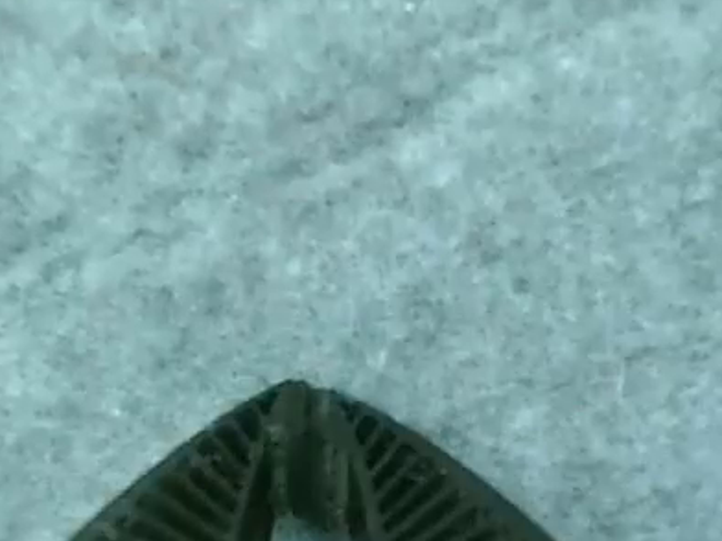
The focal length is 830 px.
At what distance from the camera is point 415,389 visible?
11.6 centimetres

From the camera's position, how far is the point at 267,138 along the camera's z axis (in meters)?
0.114

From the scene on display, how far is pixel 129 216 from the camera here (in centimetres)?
11.7

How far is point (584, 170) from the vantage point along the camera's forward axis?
109 millimetres

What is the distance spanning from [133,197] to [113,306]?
0.016 metres

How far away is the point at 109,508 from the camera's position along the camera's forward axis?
96 mm

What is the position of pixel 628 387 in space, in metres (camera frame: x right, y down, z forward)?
(0.036, 0.016, 0.112)

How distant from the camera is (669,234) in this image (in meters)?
0.109

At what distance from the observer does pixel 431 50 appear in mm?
110

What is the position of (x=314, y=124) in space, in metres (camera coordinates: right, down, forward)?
(-0.006, -0.020, 0.113)

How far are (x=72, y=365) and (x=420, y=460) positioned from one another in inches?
2.09

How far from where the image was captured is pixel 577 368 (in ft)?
0.370

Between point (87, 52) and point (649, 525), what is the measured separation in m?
0.101

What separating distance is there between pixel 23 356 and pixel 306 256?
44mm

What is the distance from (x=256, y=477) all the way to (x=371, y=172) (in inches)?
1.67

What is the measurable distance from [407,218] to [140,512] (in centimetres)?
5.0

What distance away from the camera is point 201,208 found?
0.381 ft

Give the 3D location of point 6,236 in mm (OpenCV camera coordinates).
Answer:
(-50, -5, 120)
